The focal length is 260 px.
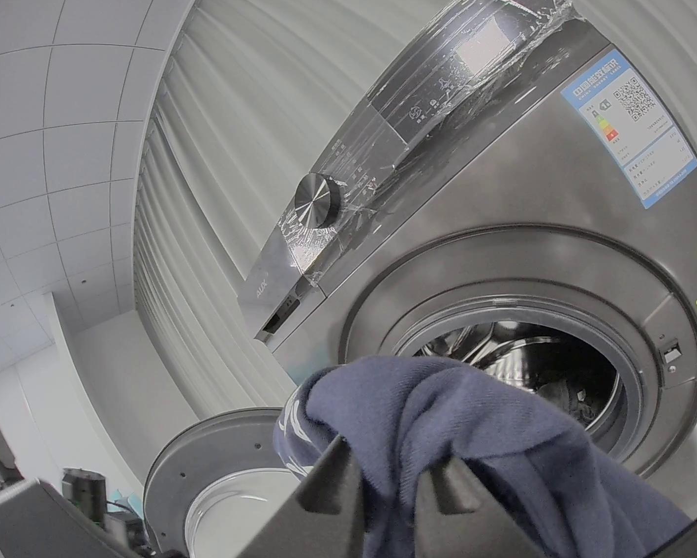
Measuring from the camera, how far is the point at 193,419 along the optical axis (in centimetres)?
306.2

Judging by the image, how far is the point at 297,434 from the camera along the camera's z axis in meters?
0.09

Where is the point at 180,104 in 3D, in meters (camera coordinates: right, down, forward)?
(-1.130, -1.122, 1.329)

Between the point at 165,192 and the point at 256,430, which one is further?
the point at 165,192

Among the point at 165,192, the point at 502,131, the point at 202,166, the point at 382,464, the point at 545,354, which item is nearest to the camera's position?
the point at 382,464

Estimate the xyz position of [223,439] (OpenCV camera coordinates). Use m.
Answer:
(-0.183, 0.222, 0.310)

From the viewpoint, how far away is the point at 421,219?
21.9cm

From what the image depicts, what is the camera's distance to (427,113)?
179 millimetres

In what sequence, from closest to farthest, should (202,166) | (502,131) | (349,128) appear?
(502,131)
(349,128)
(202,166)

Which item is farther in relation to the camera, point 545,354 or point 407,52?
point 545,354

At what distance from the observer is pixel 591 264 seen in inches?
5.90

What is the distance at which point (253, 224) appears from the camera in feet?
3.79

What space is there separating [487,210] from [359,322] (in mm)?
194

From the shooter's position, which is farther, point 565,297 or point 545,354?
point 545,354

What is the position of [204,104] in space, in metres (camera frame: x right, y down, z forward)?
(-0.828, -0.960, 1.176)

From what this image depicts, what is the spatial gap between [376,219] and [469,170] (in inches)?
3.83

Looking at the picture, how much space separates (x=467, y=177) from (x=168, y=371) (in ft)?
14.78

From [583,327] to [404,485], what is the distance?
21.3 centimetres

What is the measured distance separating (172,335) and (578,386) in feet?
10.64

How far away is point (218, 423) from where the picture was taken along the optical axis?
1.064ft

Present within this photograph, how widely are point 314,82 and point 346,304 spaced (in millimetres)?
922

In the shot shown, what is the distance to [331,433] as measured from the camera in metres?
0.08

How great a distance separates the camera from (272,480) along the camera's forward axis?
11.64 inches
